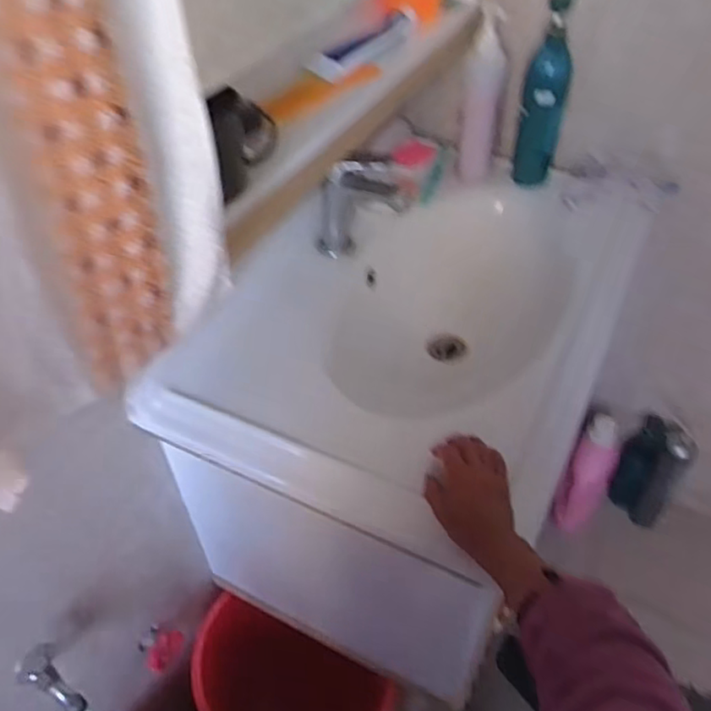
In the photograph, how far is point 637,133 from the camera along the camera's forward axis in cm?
100.6

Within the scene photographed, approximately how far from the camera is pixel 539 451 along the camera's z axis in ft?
2.513

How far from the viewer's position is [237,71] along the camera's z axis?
4.114ft

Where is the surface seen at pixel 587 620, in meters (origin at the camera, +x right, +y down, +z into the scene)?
(0.166, 0.189, 0.456)

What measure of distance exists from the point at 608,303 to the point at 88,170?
0.733 meters

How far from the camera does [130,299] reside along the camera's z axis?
16.50 inches

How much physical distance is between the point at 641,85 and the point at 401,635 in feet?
3.074

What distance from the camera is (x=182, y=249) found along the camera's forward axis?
17.38 inches

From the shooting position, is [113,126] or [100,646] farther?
[100,646]

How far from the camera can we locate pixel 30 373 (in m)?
0.367

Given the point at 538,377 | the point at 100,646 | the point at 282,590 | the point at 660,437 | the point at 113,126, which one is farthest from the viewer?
the point at 660,437

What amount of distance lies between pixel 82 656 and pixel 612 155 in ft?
3.619

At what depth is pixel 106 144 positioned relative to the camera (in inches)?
14.08

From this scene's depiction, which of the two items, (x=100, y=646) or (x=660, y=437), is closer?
(x=100, y=646)

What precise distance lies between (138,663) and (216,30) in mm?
1121

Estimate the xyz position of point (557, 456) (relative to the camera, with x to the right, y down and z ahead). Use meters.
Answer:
(0.237, 0.119, 0.748)

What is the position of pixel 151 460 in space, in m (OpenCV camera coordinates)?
(-0.309, 0.159, 0.969)

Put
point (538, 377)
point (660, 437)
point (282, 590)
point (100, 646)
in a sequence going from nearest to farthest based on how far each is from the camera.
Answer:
point (538, 377)
point (100, 646)
point (282, 590)
point (660, 437)

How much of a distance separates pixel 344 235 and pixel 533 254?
1.003 ft

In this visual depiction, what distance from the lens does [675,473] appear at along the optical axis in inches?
56.81

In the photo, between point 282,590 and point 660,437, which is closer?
point 282,590

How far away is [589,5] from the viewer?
105.0 centimetres

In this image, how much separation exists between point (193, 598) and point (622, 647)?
797mm
